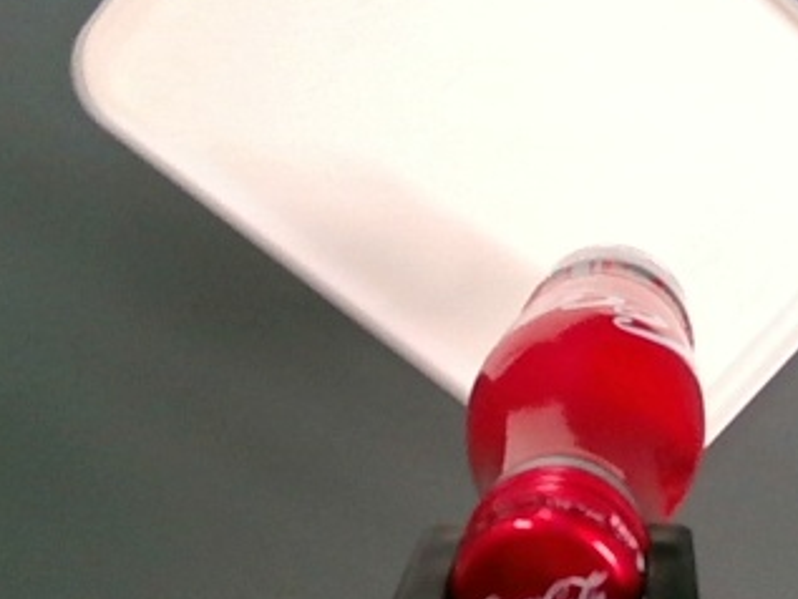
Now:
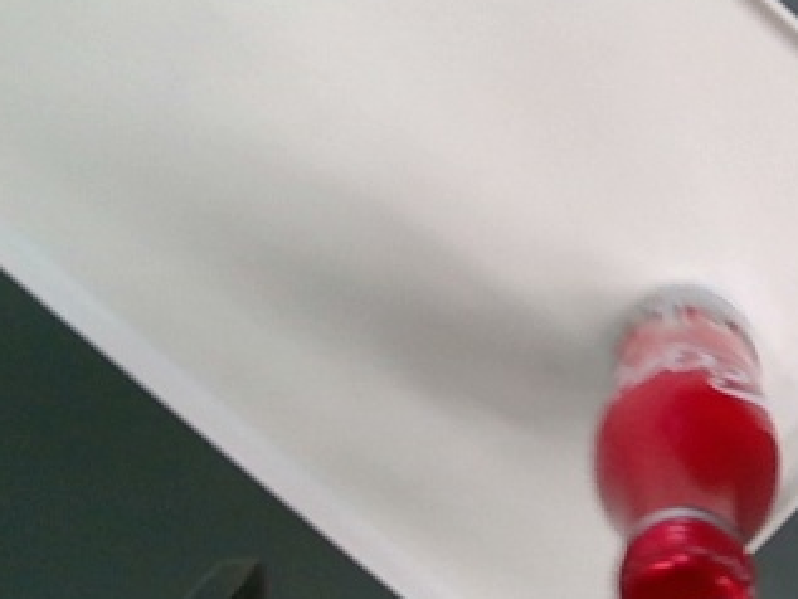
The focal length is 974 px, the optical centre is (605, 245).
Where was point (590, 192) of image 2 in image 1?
[652, 132]
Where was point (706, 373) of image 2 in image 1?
moved
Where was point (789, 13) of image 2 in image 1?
[792, 4]
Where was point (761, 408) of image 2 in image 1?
moved
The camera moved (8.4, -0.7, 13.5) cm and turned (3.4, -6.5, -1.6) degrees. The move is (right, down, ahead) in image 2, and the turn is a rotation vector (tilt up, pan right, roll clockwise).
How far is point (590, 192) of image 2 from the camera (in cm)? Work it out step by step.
In image 1: (652, 132)
Lens distortion: small
Without the rotation = (652, 132) rotated by (-3.4, 6.5, 1.6) degrees = (766, 192)
Disparity in x = 766 - 590 = 176 px
Pixels from centre = 766 - 605 = 161 px
Depth = (focal length × move right - pixels from centre × move ahead) / disparity = (974 × 8.4 - 161 × 13.5) / 176 = (8181.6 - 2173.5) / 176 = 6008.1 / 176 = 34.1 cm
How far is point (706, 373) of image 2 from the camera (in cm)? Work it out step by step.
In image 1: it moved, so can't triangulate
Estimated depth ≈ 26.2 cm
